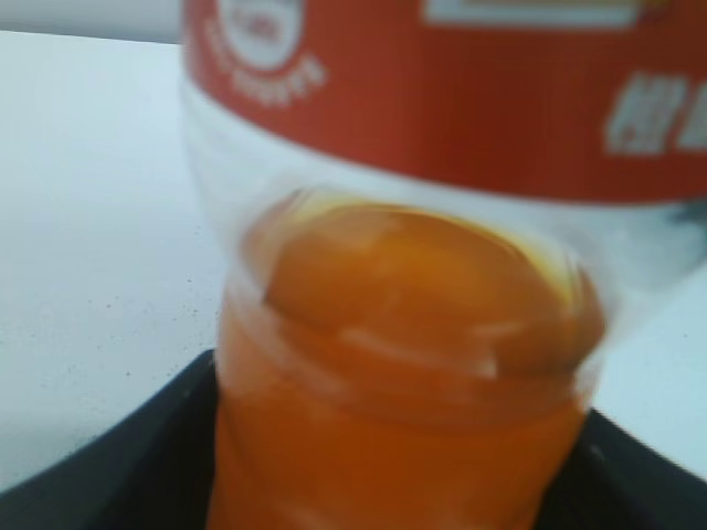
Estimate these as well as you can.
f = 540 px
**Question:** depth of point x=71, y=368
In millimeters, please. Roughly is fine.
**Answer:** 164

**Question:** depth of point x=28, y=254
In millimeters, please. Roughly is fine.
**Answer:** 205

**Question:** depth of point x=11, y=406
In millimeters, please. Roughly is fine.
**Answer:** 151

